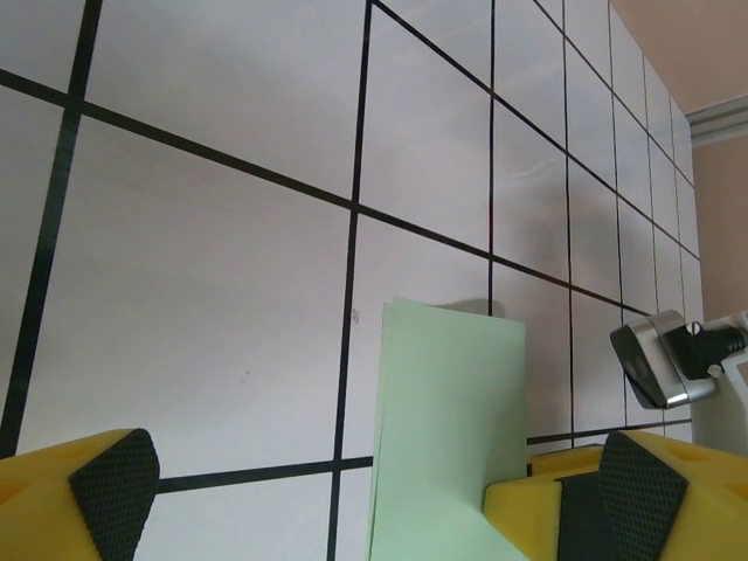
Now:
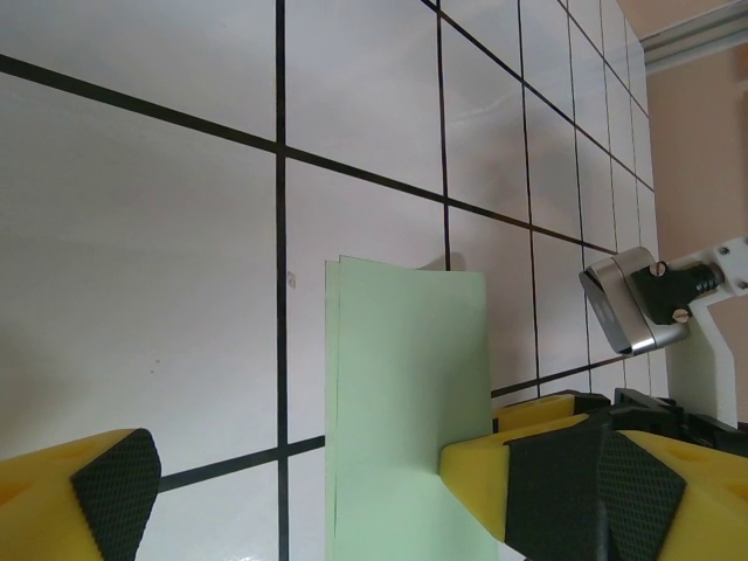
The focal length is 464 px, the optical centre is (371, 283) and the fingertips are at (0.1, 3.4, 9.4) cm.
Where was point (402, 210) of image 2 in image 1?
[452, 264]
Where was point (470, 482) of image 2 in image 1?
[517, 519]
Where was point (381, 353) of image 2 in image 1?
[425, 389]
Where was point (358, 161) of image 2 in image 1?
[416, 219]
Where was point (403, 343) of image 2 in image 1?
[446, 381]
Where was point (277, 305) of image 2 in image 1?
[342, 337]
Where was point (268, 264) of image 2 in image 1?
[337, 302]
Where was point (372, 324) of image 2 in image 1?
[419, 361]
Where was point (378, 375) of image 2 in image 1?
[421, 409]
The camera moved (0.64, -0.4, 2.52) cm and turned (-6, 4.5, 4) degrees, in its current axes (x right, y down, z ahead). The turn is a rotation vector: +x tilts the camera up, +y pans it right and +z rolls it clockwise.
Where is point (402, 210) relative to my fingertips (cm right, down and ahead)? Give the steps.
Same point in image 1: (452, 264)
Lens distortion: small
With the camera's turn undone = (452, 264) rotated by (6, -4.5, -4) degrees = (412, 211)
Disparity in x = 412 - 402 = 10 px
Pixels from centre = 412 - 371 = 41 px
Depth = (focal length · move right - pixels from centre · move ahead) / disparity = (464 · 0.64 - 41 · 2.52) / 10 = (296.96 - 103.32) / 10 = 193.64 / 10 = 19.4 cm
Right of the camera = (x - centre x) · depth / focal length = (402 - 371) · 19.4 / 464 = 1.3 cm
Down from the camera = (y - centre y) · depth / focal length = (210 - 283) · 19.4 / 464 = -3.1 cm
From the fingertips = (right, down, depth) - fingertips = (1.3, -3.1, 19.4) - (0.1, 3.4, 9.4) = (1.2, -6.5, 10.0) cm
Between the fingers? no
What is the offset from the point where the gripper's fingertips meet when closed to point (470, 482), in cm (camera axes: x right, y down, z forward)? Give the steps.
Same point in image 1: (517, 519)
Lens distortion: small
With the camera's turn undone = (517, 519) rotated by (6, -4.5, -4) degrees = (486, 448)
Disparity in y = 448 - 482 = -34 px
Pixels from centre = 448 - 283 = 165 px
Depth = (focal length · move down - pixels from centre · move ahead) / disparity = (464 · (-0.4) - 165 · 2.52) / (-34) = (-185.6 - 415.8) / (-34) = -601.4 / (-34) = 17.7 cm
Right of the camera = (x - centre x) · depth / focal length = (470 - 371) · 17.7 / 464 = 3.8 cm
Down from the camera = (y - centre y) · depth / focal length = (482 - 283) · 17.7 / 464 = 7.6 cm
From the fingertips = (right, down, depth) - fingertips = (3.8, 7.6, 17.7) - (0.1, 3.4, 9.4) = (3.7, 4.2, 8.3) cm
Between the fingers? no
